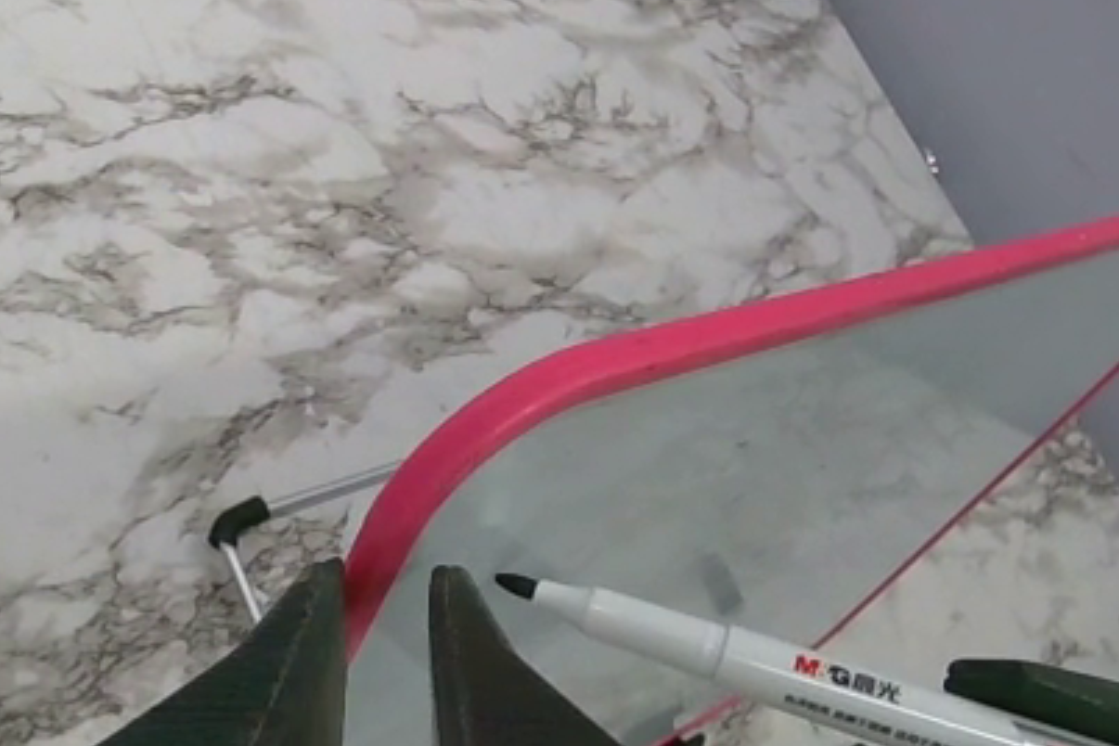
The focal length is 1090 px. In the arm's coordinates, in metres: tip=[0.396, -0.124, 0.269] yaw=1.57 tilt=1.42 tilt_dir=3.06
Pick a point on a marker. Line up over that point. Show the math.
Marker: pixel (903, 716)
Where the gripper would land: (388, 591)
Gap right in the image: about 0.072 m
Gap up in the image: about -0.013 m
Image right, in the arm's axes = (cos(yaw), sin(yaw)) = (cos(1.57), sin(1.57)) = (0.001, 1.000)
Image up, in the arm's axes = (-sin(yaw), cos(yaw)) = (-1.000, 0.001)
Move = gap right * image right + gap up * image up = 0.072 * (0.001, 1.000) + (-0.013) * (-1.000, 0.001) = (0.013, 0.072) m
Target = tip + move = (0.396, -0.124) + (0.013, 0.072) = (0.409, -0.052) m
Distance to move = sqrt(0.013^2 + 0.072^2) = 0.073 m
Already lined up (within 0.02 m)? 0.073 >= 0.02, so no
